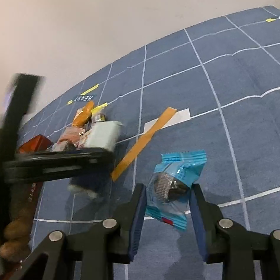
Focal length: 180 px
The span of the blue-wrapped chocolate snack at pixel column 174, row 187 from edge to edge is 2.7cm.
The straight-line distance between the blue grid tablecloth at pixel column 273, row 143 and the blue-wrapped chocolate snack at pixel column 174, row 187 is 13.0cm.
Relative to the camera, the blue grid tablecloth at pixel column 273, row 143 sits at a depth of 17.4cm.
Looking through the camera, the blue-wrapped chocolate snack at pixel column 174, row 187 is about 11.0cm away.
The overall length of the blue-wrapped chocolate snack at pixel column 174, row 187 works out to 4.9cm.
